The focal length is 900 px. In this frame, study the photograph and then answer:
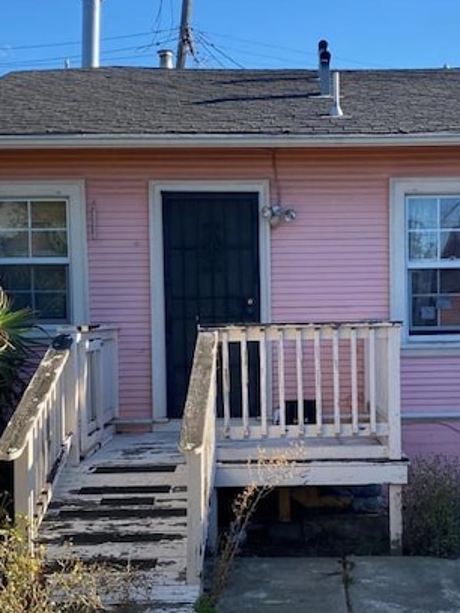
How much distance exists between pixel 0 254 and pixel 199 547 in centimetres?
427

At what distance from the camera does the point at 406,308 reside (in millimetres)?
8415

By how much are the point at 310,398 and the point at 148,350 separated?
159 centimetres

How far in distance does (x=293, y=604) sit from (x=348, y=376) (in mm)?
3198

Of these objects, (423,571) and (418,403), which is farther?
(418,403)

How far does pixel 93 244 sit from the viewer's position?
8567mm

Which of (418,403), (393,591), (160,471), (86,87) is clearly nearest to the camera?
(393,591)

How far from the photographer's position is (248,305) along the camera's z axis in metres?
8.49

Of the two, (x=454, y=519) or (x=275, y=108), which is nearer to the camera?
(x=454, y=519)

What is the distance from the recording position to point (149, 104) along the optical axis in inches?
364

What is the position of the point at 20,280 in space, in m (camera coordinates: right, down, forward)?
(-1.96, -0.24, 8.70)

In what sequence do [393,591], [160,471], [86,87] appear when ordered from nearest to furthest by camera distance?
[393,591] → [160,471] → [86,87]

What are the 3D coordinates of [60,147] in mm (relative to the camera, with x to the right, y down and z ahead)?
(-1488, -1405, 8235)

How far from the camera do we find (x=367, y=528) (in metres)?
7.29

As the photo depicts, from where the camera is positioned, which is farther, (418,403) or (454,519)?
(418,403)

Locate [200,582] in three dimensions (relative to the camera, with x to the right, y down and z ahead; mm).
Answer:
(-176, 1672, 5401)

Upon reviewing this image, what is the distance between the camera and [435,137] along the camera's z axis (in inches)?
308

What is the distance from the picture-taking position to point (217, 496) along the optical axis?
23.4 feet

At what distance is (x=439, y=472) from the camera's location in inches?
302

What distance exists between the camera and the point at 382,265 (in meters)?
8.37

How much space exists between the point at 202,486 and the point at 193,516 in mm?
250

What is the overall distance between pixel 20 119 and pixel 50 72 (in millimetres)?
2495

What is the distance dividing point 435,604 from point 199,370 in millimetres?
2230
